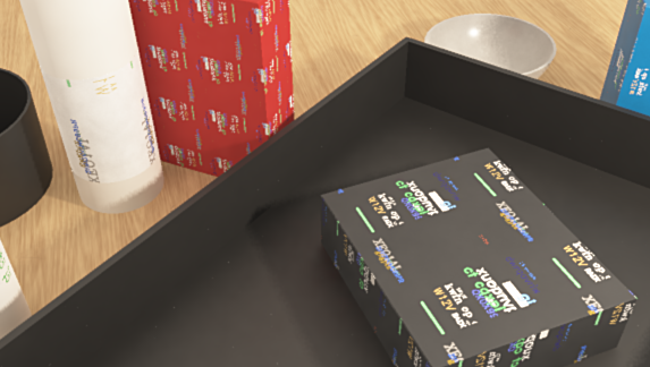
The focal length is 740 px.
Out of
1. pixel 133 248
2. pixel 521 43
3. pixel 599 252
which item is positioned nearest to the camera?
pixel 133 248

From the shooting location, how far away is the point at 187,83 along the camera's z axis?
27.67 inches

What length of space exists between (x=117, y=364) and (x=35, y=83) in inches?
18.72

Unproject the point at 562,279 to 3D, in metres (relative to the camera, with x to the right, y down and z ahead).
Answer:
(0.180, 0.073, 0.570)

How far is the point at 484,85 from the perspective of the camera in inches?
31.35

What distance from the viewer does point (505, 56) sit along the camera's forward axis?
92.4cm

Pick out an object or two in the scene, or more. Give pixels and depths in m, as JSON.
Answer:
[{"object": "box", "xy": [470, 279], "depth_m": 0.570}]

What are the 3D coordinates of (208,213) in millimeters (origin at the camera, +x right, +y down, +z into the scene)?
(-103, 27, 645)

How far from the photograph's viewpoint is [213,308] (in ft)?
2.053

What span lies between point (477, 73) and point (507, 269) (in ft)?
0.929

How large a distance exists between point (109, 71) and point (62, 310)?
21.3cm

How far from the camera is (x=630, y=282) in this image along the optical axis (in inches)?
25.46

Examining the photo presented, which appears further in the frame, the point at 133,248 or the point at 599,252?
the point at 599,252

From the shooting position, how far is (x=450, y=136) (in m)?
0.812

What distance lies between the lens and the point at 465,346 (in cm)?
52.1

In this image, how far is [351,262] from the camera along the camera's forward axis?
616 mm

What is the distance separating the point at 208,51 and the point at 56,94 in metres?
0.140
